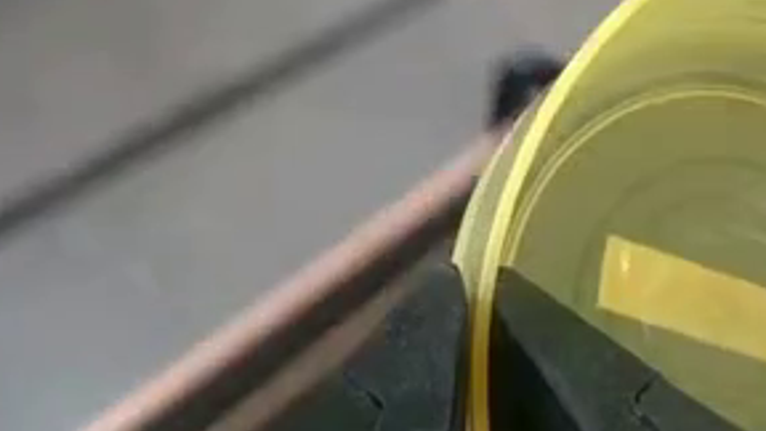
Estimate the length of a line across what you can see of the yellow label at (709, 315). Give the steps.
True size ≈ 1.4 cm
Endpoints: (701, 342), (724, 272)
Size in the image = √((724 − 701)² + (342 − 272)²) = 74 px
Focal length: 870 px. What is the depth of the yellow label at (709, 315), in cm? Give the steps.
Distance = focal length × true size ÷ size in the image = 870 × 1.4 ÷ 74 = 16.5 cm
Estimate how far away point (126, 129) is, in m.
1.88
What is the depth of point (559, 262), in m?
0.15
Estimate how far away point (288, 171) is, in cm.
176.7
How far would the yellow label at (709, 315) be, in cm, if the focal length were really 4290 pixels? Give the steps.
Distance = focal length × true size ÷ size in the image = 4290 × 1.4 ÷ 74 = 81.2 cm
